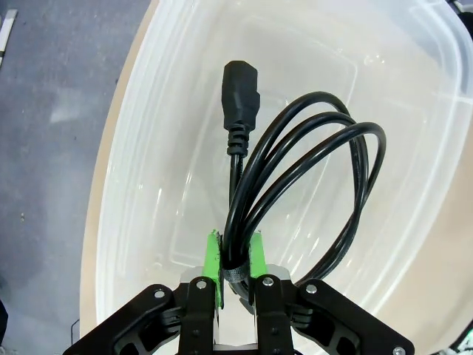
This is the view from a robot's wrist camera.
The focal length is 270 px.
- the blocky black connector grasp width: 2.0 cm
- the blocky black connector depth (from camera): 14.5 cm
